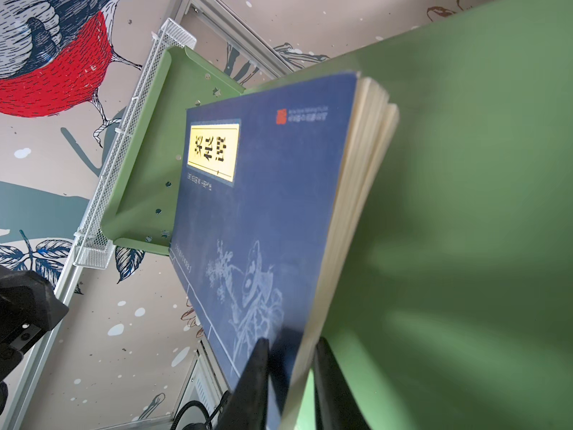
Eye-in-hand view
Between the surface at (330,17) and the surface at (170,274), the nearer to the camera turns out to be the surface at (330,17).
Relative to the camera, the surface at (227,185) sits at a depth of 14.8 centimeters.
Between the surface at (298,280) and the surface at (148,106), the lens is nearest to the surface at (298,280).
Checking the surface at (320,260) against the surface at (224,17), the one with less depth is the surface at (320,260).
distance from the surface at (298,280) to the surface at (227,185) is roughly 8.5 centimeters
